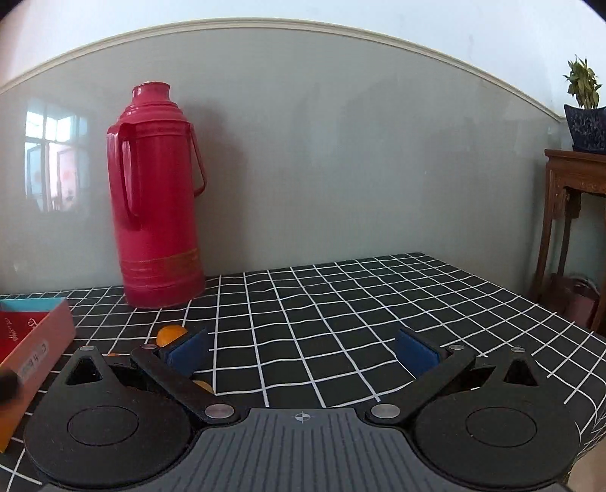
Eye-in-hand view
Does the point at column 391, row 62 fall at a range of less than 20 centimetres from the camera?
no
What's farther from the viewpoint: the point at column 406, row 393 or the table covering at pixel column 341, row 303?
the table covering at pixel column 341, row 303
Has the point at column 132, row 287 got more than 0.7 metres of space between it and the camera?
no
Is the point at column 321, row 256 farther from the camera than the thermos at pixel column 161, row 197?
yes
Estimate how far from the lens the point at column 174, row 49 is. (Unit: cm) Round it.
41 centimetres
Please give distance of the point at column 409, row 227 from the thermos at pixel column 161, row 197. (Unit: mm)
530 millimetres
